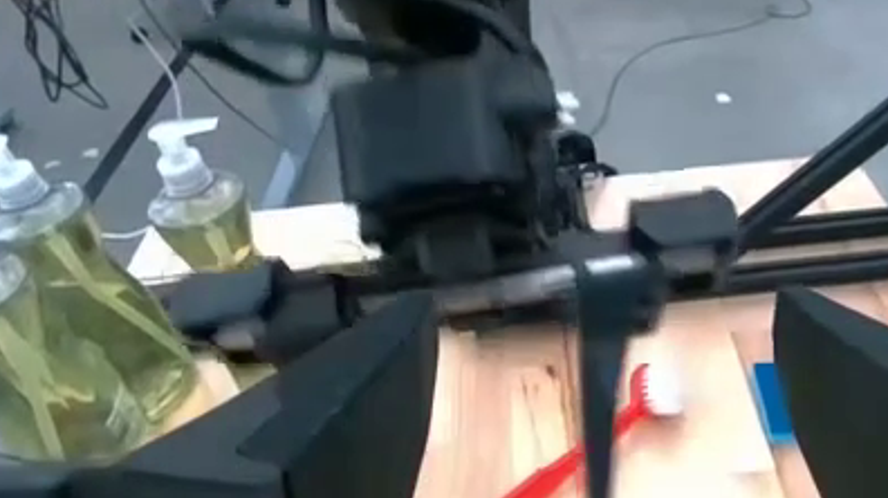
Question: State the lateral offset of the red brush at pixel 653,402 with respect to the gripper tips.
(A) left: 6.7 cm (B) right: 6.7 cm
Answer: (B) right: 6.7 cm

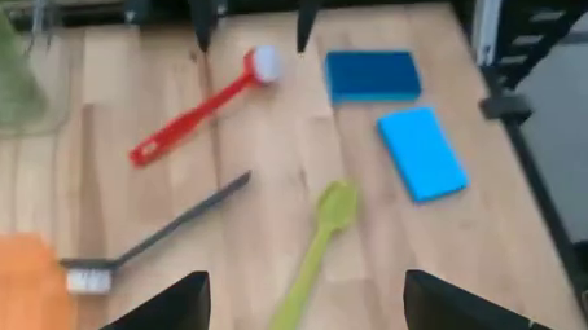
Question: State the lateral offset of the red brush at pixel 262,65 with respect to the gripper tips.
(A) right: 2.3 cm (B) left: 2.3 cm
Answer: (B) left: 2.3 cm

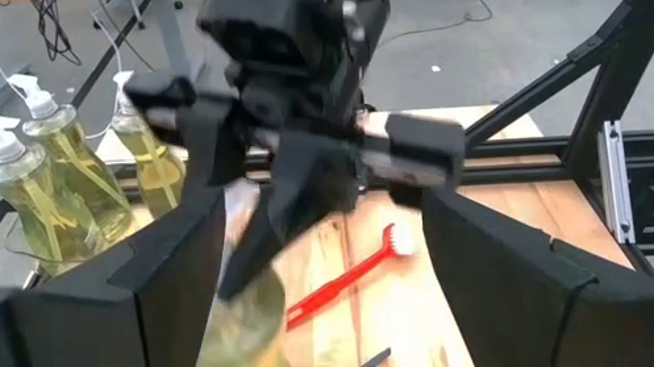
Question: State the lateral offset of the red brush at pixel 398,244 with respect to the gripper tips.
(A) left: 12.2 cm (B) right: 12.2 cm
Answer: (B) right: 12.2 cm

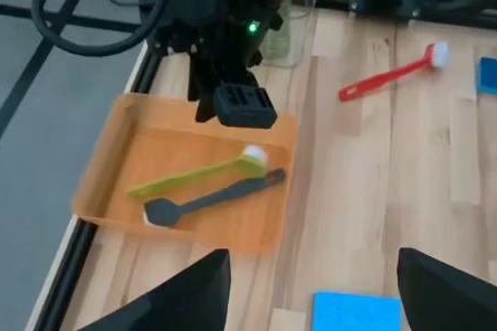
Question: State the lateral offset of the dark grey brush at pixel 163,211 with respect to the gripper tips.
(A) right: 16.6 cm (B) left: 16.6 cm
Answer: (B) left: 16.6 cm

